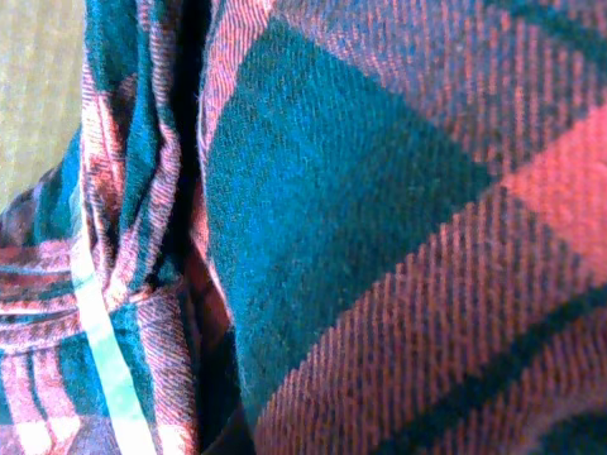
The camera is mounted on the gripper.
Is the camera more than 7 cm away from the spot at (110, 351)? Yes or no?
yes
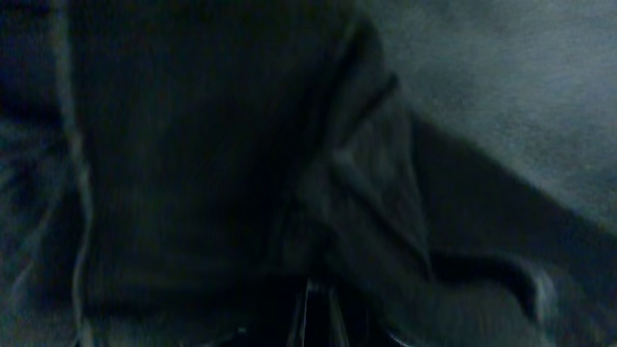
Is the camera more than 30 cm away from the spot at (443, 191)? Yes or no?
no
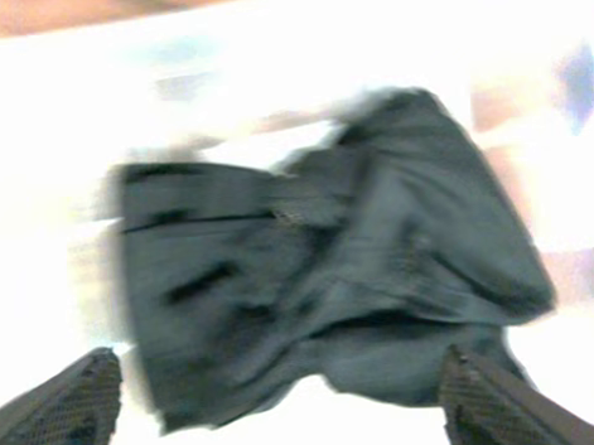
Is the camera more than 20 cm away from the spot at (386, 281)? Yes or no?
yes
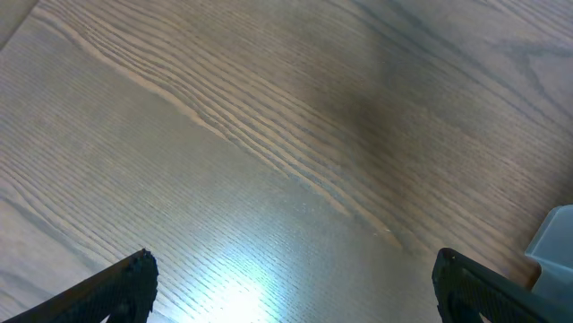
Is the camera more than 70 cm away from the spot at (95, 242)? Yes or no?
no
